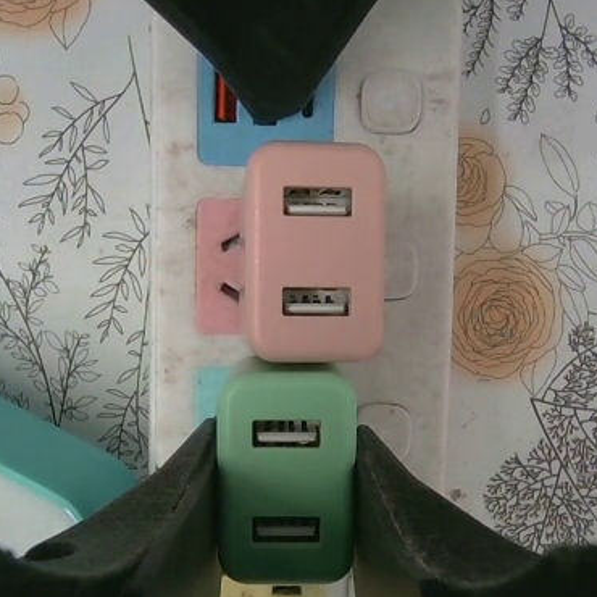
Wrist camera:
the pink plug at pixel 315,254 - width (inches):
1.0
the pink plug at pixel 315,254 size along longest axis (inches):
1.5
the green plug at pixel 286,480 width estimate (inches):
1.0
